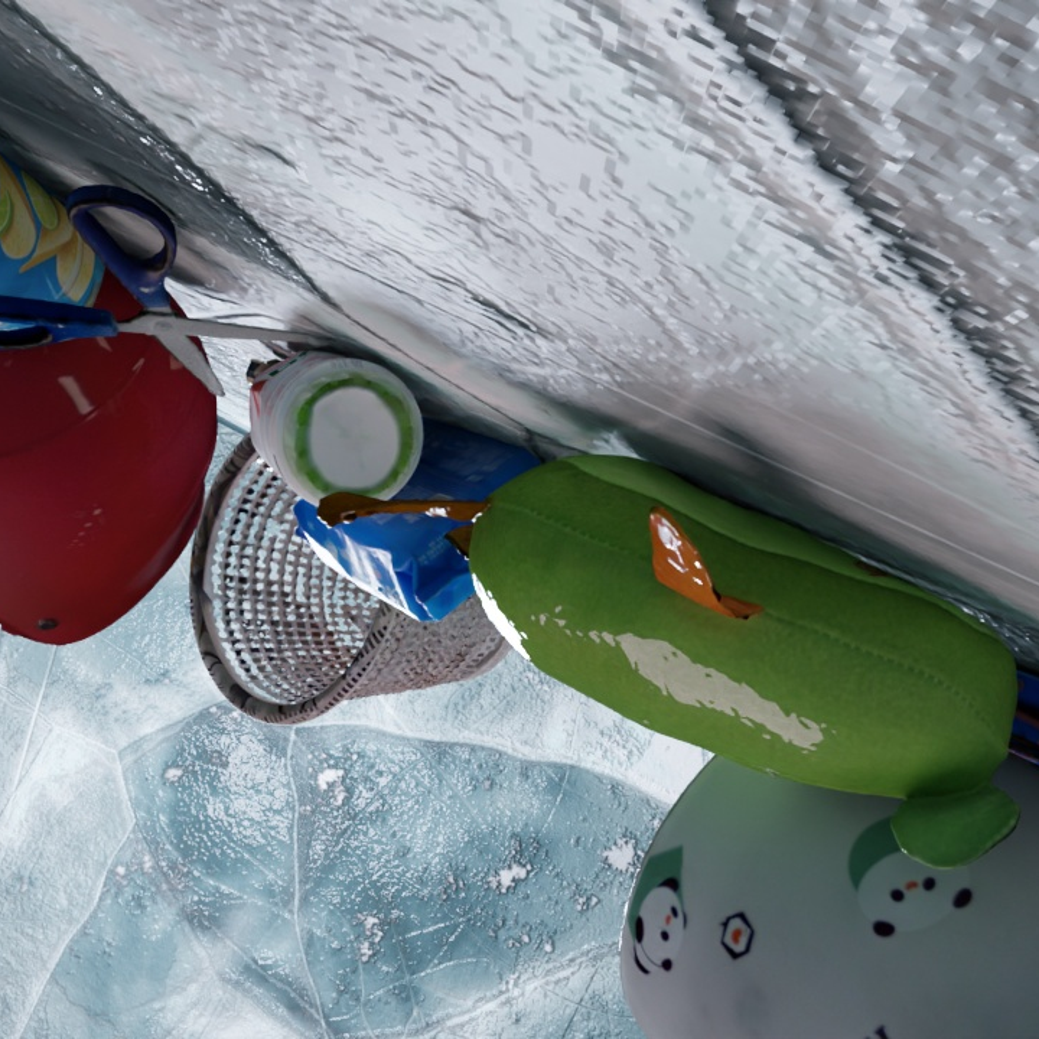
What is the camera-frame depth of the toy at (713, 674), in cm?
47.0
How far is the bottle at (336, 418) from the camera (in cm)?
66.1
